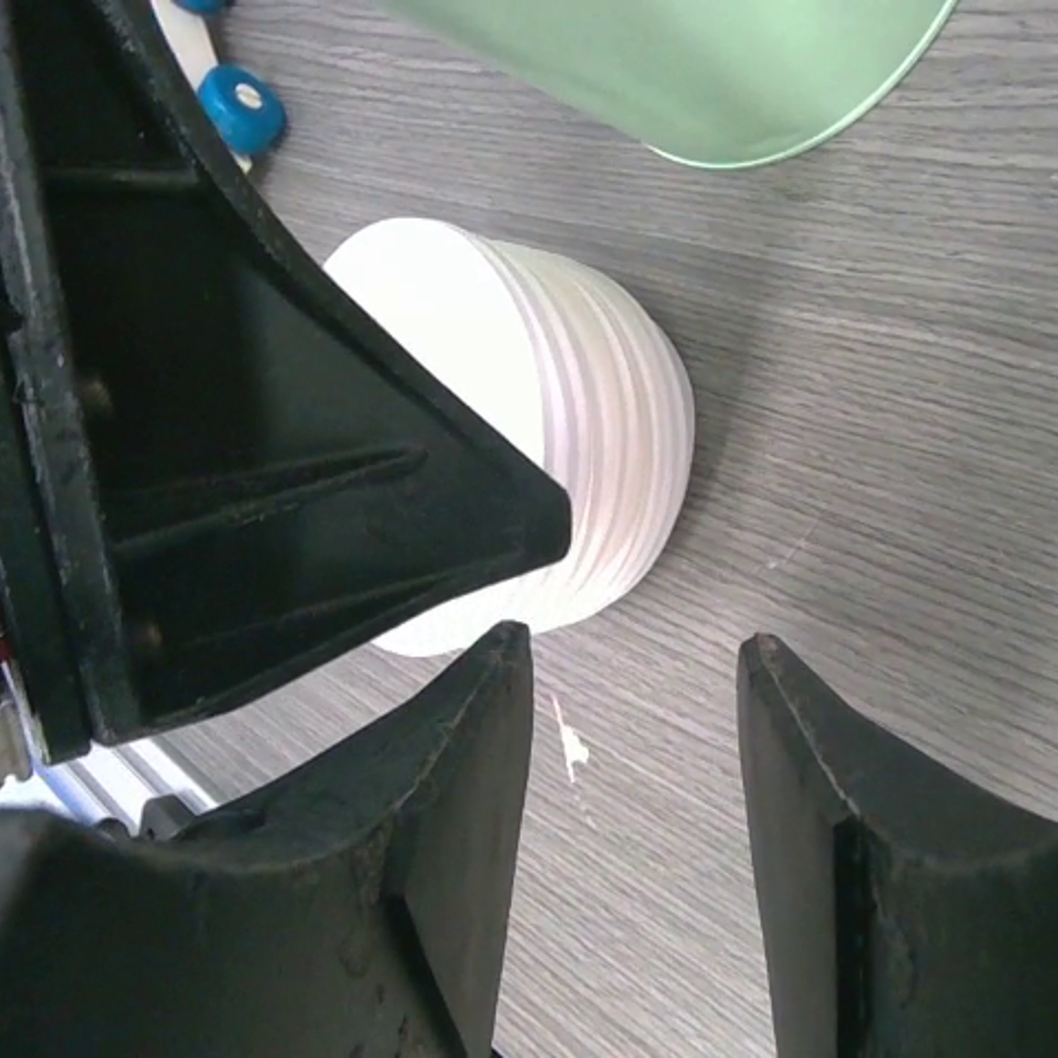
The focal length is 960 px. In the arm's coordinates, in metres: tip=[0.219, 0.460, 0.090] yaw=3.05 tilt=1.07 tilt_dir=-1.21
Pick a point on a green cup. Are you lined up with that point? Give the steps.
Green cup: at (699, 67)
Where the gripper would land if lowered straight down: (844, 633)
Offset right in the picture ≈ -0.003 m
Offset up in the picture ≈ 0.105 m
Picture right, in the arm's axes = (cos(yaw), sin(yaw)) = (cos(3.05), sin(3.05)) = (-0.996, 0.091)
Picture up, in the arm's axes = (-sin(yaw), cos(yaw)) = (-0.091, -0.996)
Move = offset right × picture right + offset up × picture up = -0.003 × (-0.996, 0.091) + 0.105 × (-0.091, -0.996) = (-0.007, -0.105) m
Goal = tip + move = (0.219, 0.460) + (-0.007, -0.105) = (0.212, 0.355) m
Distance to move = √((-0.007)² + (-0.105)²) = 0.105 m
Lined up (within 0.02 m)? 0.105 ≥ 0.02, so no
